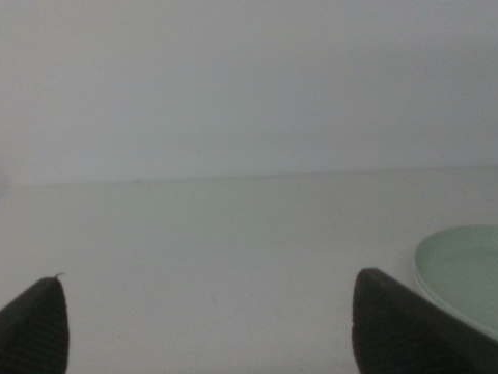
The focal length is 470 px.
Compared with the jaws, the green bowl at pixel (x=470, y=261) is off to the right.
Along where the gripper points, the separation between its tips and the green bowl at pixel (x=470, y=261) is 29 cm.
